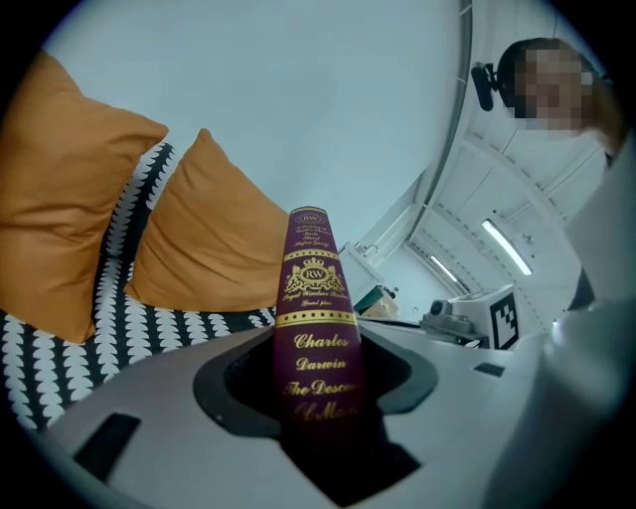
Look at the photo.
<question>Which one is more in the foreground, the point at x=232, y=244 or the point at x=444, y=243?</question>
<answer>point at x=232, y=244</answer>
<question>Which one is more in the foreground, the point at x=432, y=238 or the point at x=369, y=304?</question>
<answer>point at x=369, y=304</answer>
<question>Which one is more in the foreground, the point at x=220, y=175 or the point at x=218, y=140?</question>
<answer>point at x=220, y=175</answer>
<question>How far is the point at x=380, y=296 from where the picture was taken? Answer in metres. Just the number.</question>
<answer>2.55</answer>
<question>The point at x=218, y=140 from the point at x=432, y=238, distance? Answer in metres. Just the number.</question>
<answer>5.43</answer>
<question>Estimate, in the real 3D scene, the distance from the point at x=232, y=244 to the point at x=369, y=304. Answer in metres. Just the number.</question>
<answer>2.85</answer>
